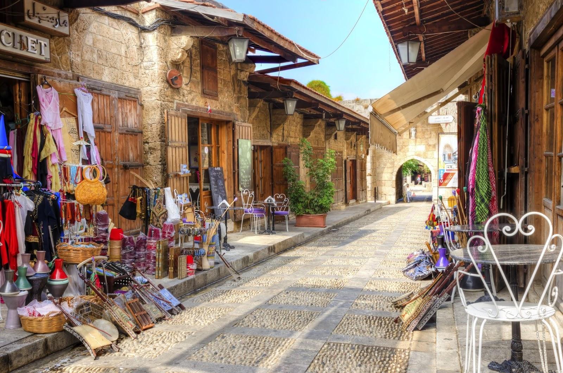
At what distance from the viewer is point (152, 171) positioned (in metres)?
8.10

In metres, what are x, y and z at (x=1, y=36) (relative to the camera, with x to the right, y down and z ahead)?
(-3.01, -1.61, 5.26)

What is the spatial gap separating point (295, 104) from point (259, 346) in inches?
342

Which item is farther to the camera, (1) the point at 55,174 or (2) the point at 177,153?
(2) the point at 177,153

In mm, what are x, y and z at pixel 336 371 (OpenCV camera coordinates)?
(421, 1416, 3740)

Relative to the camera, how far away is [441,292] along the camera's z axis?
4602 millimetres

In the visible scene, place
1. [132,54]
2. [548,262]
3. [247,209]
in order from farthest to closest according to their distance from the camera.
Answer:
[247,209]
[132,54]
[548,262]

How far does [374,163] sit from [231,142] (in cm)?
1507

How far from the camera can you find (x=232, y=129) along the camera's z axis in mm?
10383

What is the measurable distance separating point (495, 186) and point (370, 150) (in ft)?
64.4

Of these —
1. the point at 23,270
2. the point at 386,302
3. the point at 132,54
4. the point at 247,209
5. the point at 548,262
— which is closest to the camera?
the point at 548,262

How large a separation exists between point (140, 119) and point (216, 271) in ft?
9.22

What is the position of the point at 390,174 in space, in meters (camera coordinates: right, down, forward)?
(5.35, -0.59, 24.02)

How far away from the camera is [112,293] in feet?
17.4

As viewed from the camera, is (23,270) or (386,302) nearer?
(23,270)

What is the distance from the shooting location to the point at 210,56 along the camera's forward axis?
9.51m

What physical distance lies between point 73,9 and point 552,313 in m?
6.37

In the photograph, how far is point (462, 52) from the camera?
6.52m

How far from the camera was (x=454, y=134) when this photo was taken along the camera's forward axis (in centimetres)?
2188

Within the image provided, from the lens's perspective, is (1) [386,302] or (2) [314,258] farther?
(2) [314,258]

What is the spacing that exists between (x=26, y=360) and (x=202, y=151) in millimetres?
6286

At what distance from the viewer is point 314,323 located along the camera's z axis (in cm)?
493

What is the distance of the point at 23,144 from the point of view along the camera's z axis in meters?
5.78
